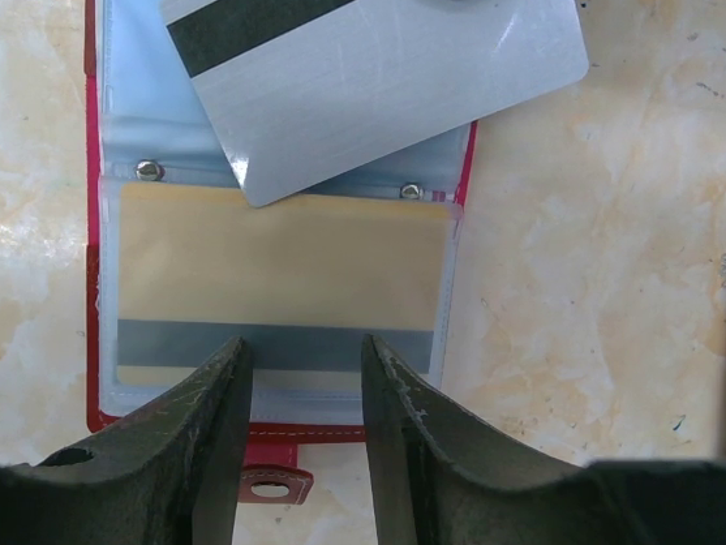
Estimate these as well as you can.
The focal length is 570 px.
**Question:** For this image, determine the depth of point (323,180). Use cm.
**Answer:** Somewhere near 13.8 centimetres.

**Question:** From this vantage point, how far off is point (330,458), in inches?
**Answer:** 7.2 inches from the camera.

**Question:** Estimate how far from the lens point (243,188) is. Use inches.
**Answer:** Roughly 5.5 inches from the viewpoint.

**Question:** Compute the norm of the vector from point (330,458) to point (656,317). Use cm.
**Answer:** roughly 11.7 centimetres

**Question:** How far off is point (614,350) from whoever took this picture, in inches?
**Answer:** I'd say 7.6 inches.

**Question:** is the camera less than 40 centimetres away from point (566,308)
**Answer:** Yes.

